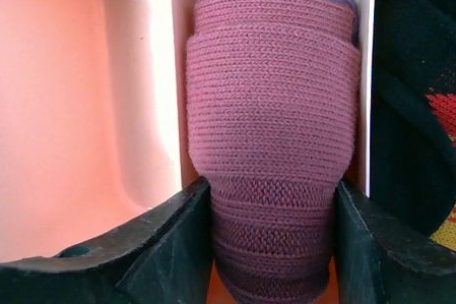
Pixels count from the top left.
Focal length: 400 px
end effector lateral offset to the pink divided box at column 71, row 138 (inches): left by 3.6
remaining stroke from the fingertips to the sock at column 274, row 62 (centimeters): 0.6
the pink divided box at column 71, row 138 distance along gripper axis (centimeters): 2.8
